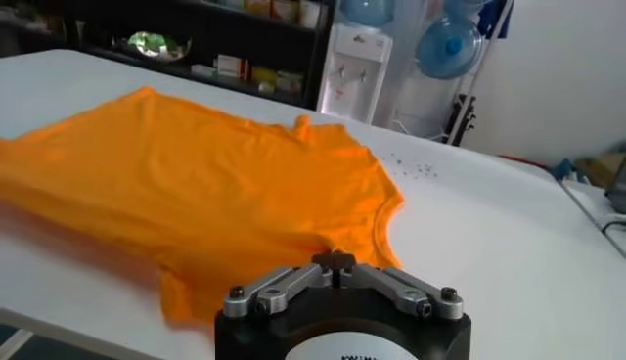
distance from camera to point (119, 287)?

approx. 291 mm

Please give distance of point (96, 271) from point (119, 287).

approx. 31 mm

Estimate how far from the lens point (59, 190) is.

approx. 376 mm

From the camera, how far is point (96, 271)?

approx. 299 mm

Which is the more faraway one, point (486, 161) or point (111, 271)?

point (486, 161)

